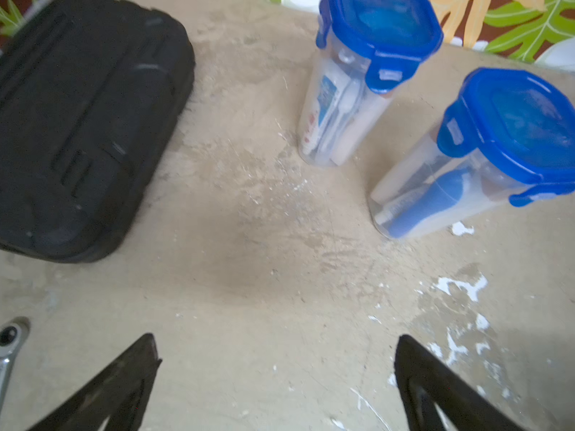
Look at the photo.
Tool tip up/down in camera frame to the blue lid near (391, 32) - Up.
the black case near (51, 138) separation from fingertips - 219 mm.
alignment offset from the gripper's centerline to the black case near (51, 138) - Left: 171 mm / up: 52 mm.
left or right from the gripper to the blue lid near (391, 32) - Right.
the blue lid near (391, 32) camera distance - 160 mm.
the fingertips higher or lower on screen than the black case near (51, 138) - Lower.
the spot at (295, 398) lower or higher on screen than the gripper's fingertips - Lower.
